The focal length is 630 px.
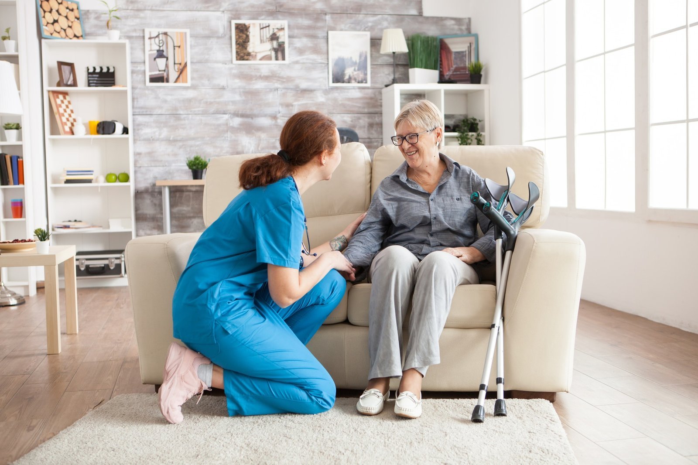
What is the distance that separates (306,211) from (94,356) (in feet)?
3.97

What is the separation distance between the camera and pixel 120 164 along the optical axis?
17.4 ft

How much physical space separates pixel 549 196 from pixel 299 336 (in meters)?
1.19

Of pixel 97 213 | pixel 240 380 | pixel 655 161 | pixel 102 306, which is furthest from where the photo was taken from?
pixel 97 213

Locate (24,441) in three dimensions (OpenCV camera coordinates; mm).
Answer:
(-982, 632, 1896)

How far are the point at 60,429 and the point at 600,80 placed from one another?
139 inches

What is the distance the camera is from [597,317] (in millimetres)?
3557

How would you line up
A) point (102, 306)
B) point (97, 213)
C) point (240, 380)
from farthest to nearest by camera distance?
point (97, 213) → point (102, 306) → point (240, 380)

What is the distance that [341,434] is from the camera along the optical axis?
1.86 meters

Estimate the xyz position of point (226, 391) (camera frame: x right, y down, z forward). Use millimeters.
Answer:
(-392, 511, 2012)

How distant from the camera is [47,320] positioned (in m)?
2.99

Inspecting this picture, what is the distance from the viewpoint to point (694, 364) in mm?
2582

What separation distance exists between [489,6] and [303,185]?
12.9 feet

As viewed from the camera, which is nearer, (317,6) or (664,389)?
(664,389)

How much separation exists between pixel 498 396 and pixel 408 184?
2.95 feet

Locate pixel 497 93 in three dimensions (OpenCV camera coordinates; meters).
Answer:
(1.25, -1.17, 5.29)

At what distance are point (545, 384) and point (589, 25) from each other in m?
2.76

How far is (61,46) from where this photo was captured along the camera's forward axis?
5105mm

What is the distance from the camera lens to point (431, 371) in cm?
220

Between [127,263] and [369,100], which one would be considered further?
[369,100]

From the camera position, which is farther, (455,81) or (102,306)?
(455,81)

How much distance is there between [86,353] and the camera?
299cm

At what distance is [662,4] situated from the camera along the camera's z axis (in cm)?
334
